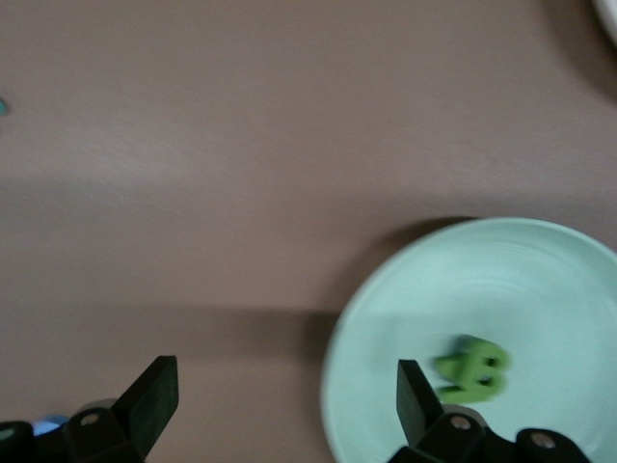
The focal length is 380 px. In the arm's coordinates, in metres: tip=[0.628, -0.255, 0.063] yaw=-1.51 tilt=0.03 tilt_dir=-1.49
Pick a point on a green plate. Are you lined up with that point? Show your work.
Green plate: at (540, 280)
Going straight down, the gripper lands at: (291, 326)
Offset right in the picture ≈ 0.150 m
Offset up in the picture ≈ 0.028 m
Picture right, in the arm's axes = (cos(yaw), sin(yaw)) = (cos(-1.51), sin(-1.51)) = (0.061, -0.998)
Picture up, in the arm's axes = (-sin(yaw), cos(yaw)) = (0.998, 0.061)
Move = offset right × picture right + offset up × picture up = 0.150 × (0.061, -0.998) + 0.028 × (0.998, 0.061) = (0.037, -0.148) m
Target = tip + move = (0.628, -0.255) + (0.037, -0.148) = (0.665, -0.403) m
Length of the move = √(0.037² + (-0.148)²) = 0.153 m
Lined up (within 0.02 m)? 0.153 ≥ 0.02, so no
